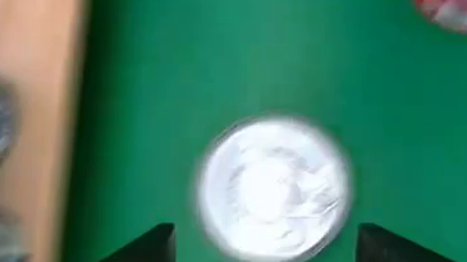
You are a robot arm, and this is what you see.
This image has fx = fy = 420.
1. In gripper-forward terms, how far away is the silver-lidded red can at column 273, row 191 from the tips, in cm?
11.0 centimetres forward.
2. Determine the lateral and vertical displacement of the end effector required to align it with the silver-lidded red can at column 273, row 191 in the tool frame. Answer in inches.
Shift 0.7 inches right and 1.2 inches down.
